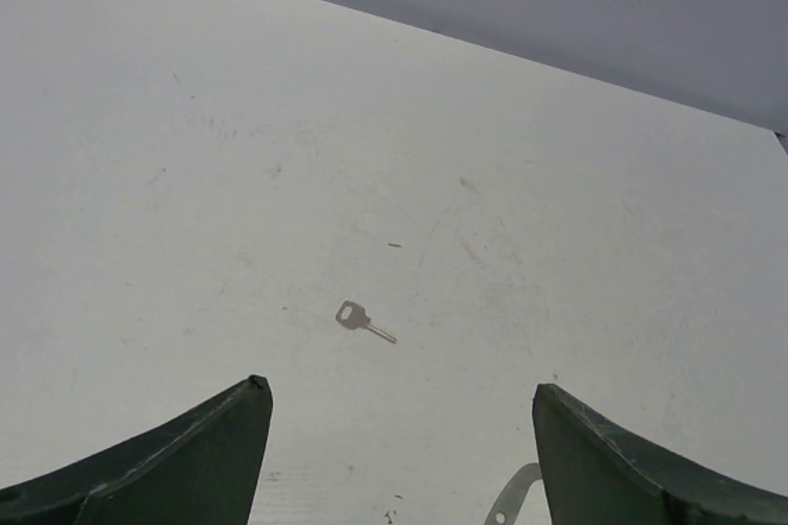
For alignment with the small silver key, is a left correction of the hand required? Yep
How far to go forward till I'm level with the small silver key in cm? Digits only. 20.5
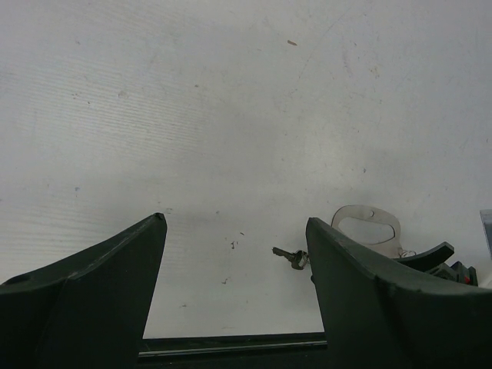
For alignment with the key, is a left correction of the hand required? Nope
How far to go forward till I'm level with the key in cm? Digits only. 9.0
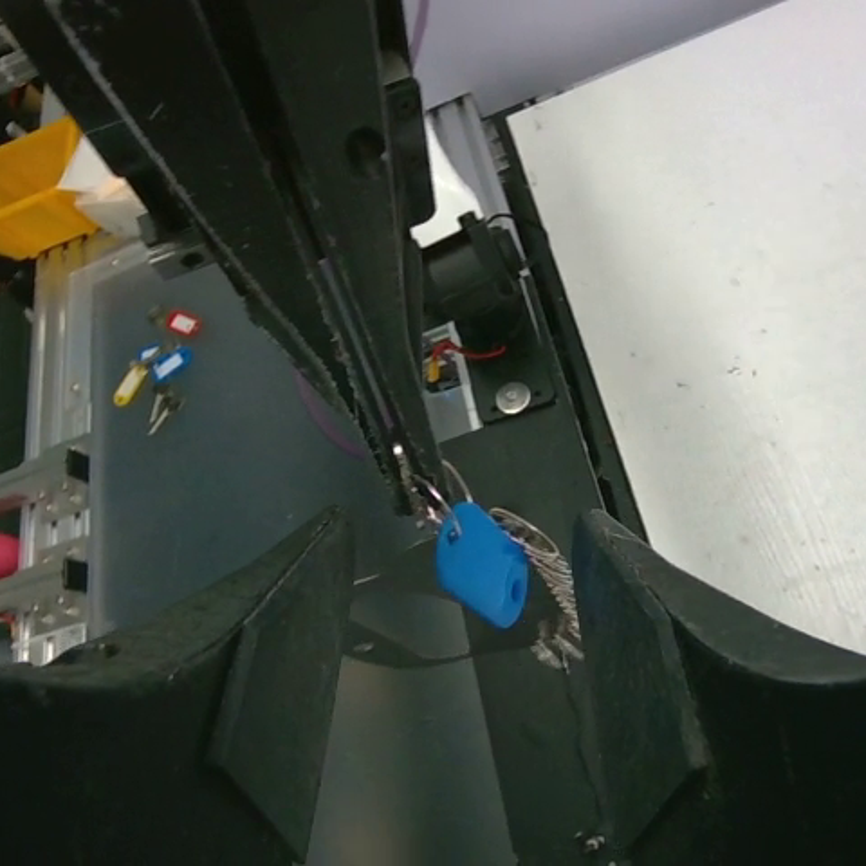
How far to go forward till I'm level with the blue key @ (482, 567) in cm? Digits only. 0.9
